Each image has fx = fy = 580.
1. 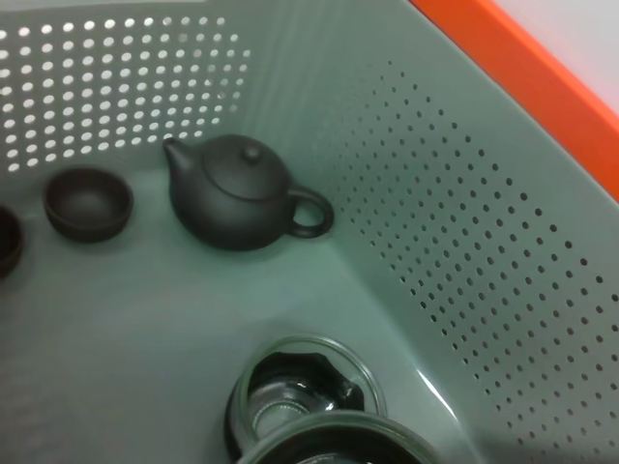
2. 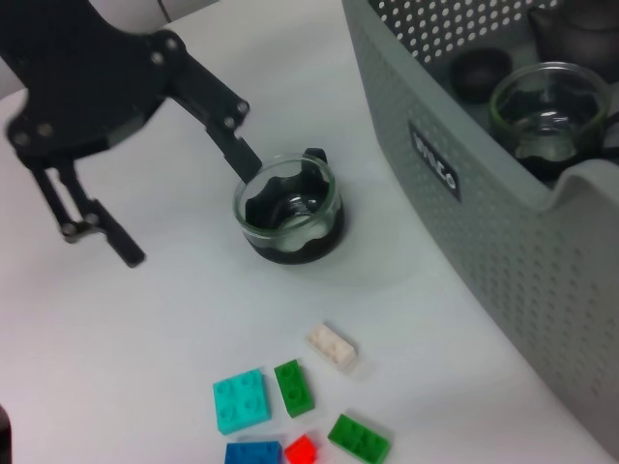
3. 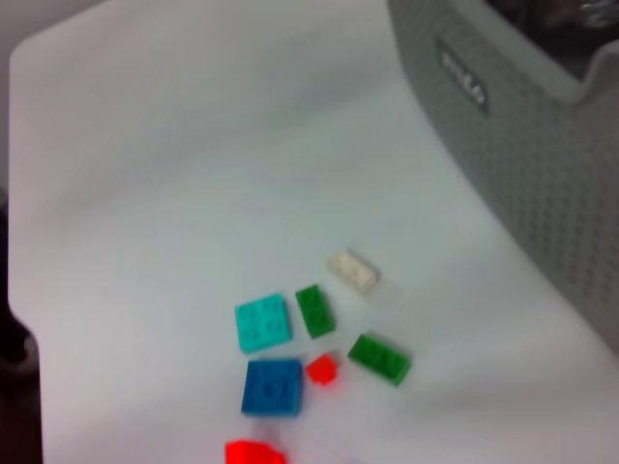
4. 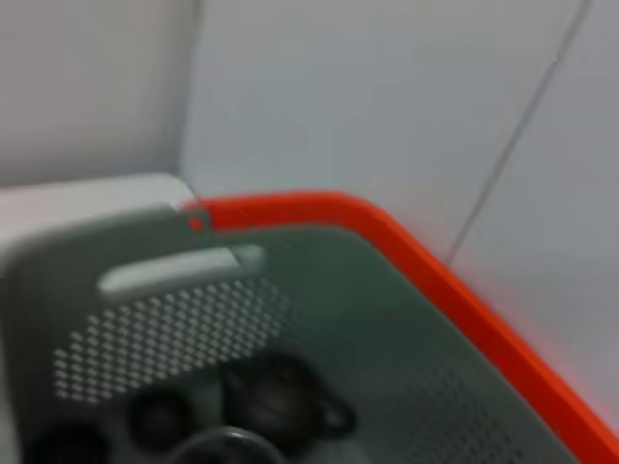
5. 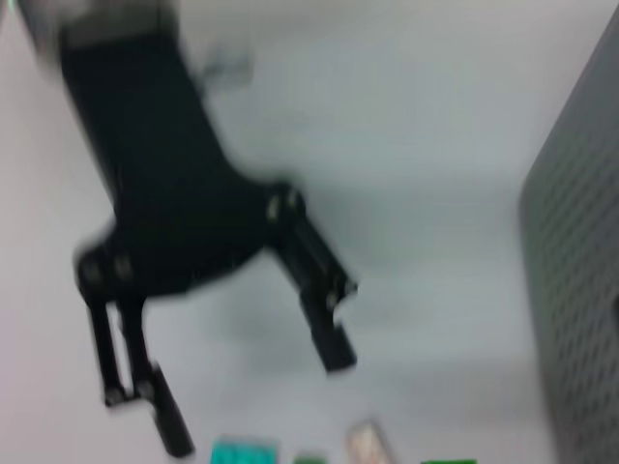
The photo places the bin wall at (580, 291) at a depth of 28.0 cm.
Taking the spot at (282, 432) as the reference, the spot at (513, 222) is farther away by 5.6 cm.
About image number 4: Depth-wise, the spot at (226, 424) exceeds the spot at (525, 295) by 11.3 cm.
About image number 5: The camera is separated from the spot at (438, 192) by 35.3 cm.
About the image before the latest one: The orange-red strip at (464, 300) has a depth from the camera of 35.7 cm.
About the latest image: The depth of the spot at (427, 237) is 34.0 cm.
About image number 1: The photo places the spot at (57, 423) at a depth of 28.1 cm.
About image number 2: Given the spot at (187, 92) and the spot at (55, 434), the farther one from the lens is the spot at (55, 434).
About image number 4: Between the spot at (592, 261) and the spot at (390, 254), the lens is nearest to the spot at (592, 261).
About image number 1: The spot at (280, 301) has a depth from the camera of 36.4 cm.
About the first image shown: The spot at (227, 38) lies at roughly 33.5 cm from the camera.
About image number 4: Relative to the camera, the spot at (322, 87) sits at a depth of 46.7 cm.
